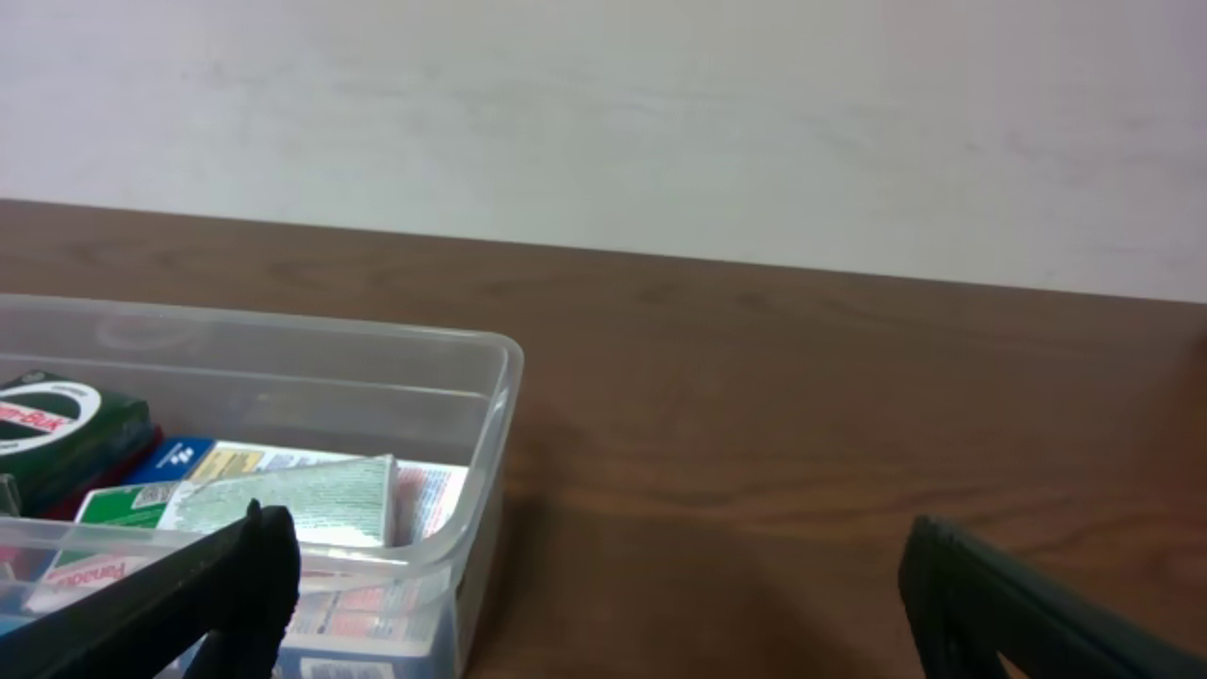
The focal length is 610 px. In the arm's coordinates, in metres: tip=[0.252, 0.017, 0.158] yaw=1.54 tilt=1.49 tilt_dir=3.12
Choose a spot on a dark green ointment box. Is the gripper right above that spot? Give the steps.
Dark green ointment box: pixel (78, 427)
Going straight down, the gripper lands: below the picture
Error right in the picture ~ -0.225 m
Error up in the picture ~ 0.141 m
Picture right, in the arm's axes = (cos(yaw), sin(yaw)) = (cos(1.54), sin(1.54)) = (0.031, 1.000)
Picture up, in the arm's axes = (-sin(yaw), cos(yaw)) = (-1.000, 0.031)
Move = error right * picture right + error up * picture up = -0.225 * (0.031, 1.000) + 0.141 * (-1.000, 0.031) = (-0.148, -0.221) m
New position = tip + move = (0.252, 0.017) + (-0.148, -0.221) = (0.104, -0.204) m
Length of the move = sqrt((-0.148)**2 + (-0.221)**2) = 0.266 m
Lined up (within 0.02 m)? 0.266 >= 0.02, so no
